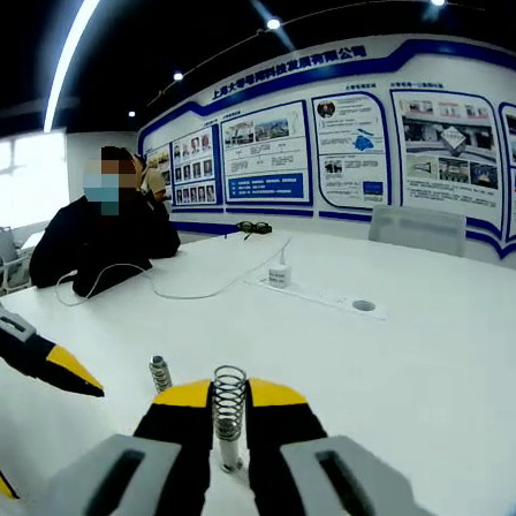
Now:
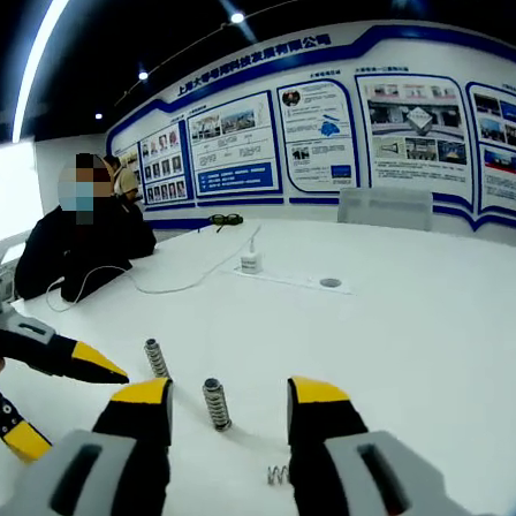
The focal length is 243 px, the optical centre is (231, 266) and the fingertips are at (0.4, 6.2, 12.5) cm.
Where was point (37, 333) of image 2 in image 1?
[17, 329]
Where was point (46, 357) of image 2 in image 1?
[22, 356]
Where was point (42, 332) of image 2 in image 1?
[21, 329]
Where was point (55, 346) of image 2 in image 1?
[32, 345]
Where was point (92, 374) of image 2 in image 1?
[66, 381]
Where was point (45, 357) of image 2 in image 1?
[21, 355]
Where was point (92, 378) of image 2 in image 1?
[66, 385]
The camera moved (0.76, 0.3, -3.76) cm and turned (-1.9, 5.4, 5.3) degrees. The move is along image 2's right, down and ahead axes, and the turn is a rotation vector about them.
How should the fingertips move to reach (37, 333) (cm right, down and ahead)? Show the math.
Same point in image 1: (17, 329)
Lens distortion: too large to triangulate
Depth ~ 14.0 cm
Right of the camera ~ -15.2 cm
Down from the camera ~ 5.3 cm
From the fingertips = (right, down, depth) - fingertips = (-15.2, 5.3, 14.0) - (0.4, 6.2, 12.5) = (-15.6, -0.9, 1.5) cm
Between the fingers? no
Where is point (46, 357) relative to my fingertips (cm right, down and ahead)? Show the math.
Same point in image 1: (22, 356)
Lens distortion: too large to triangulate
Depth ~ 13.2 cm
Right of the camera ~ -13.7 cm
Down from the camera ~ 6.8 cm
From the fingertips = (right, down, depth) - fingertips = (-13.7, 6.8, 13.2) - (0.4, 6.2, 12.5) = (-14.1, 0.6, 0.7) cm
Between the fingers? no
